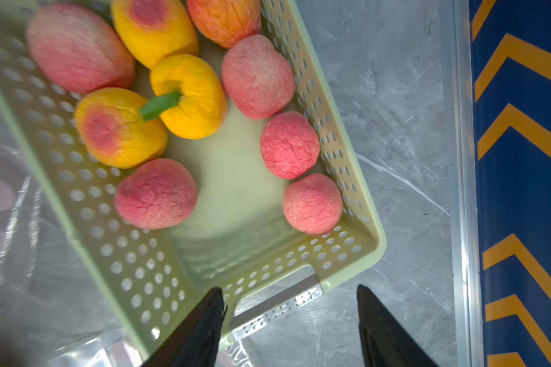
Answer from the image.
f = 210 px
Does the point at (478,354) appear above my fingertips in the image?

no

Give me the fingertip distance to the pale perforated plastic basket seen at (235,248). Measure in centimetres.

15.8cm

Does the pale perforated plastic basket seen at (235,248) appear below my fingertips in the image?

no

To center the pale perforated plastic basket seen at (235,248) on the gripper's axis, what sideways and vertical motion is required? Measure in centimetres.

6.4cm left and 8.3cm down

